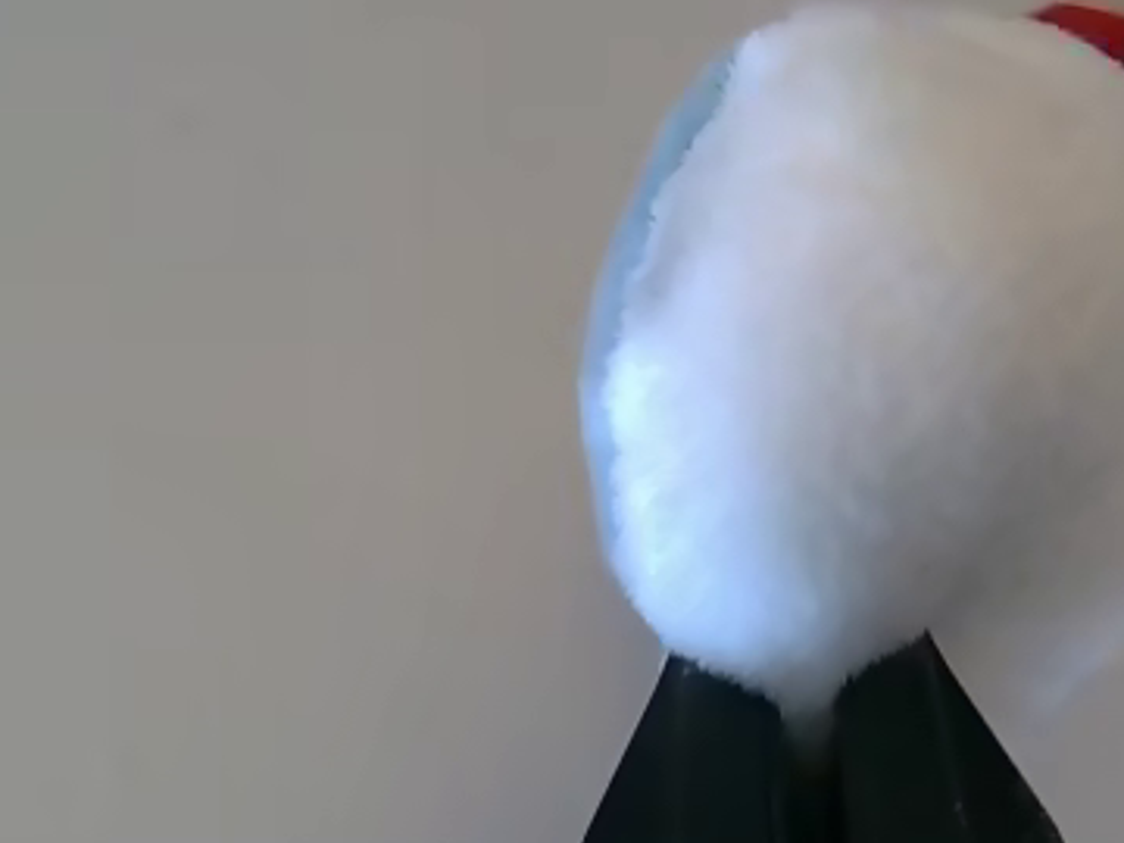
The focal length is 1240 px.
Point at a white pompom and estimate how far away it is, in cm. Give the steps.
Position in the image: (931, 354)
Endpoints: (909, 640), (954, 11)
Apparent size = sqrt((954 - 909)**2 + (640 - 11)**2) = 631 px
Real size ~ 5.5 cm
Distance = focal length * real size / apparent size = 1240 * 5.5 / 631 = 10.8 cm
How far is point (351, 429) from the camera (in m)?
0.240
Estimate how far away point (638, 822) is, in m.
0.092
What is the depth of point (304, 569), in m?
0.229
